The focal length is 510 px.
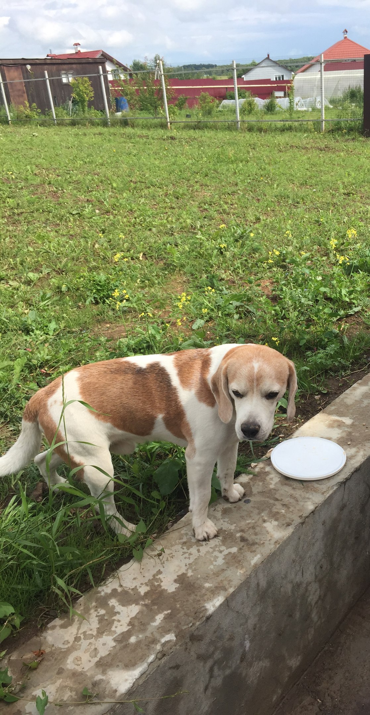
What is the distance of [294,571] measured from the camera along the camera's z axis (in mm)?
2537

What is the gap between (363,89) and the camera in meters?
14.0

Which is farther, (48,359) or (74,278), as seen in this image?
(74,278)

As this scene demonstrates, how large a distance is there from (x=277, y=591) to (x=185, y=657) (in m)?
0.63

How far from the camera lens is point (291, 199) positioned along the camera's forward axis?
851 cm

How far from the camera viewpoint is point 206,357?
2.64 m

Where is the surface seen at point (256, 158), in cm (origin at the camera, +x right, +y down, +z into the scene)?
(159, -445, 1129)

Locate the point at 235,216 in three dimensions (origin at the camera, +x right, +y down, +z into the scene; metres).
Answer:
(0.76, -2.12, 7.65)

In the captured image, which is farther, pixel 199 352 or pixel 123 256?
pixel 123 256

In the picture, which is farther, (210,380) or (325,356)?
(325,356)

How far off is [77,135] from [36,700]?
15.6m

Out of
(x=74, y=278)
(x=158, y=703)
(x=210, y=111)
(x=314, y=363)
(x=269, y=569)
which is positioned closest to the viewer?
(x=158, y=703)

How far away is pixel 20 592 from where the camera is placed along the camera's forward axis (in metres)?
2.23

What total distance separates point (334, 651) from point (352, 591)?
36cm

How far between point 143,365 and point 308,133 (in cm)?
1404

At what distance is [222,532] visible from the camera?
250 centimetres

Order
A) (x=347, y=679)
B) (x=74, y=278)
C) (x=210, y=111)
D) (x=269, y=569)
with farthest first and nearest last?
(x=210, y=111) → (x=74, y=278) → (x=347, y=679) → (x=269, y=569)

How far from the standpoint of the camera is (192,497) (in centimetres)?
251

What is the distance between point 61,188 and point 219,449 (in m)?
7.59

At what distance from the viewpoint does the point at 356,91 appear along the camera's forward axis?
1582cm

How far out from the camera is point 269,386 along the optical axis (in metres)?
2.22

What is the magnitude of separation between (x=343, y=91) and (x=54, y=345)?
16.1m

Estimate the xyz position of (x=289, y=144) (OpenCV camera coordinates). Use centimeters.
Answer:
(267, -546, 1295)
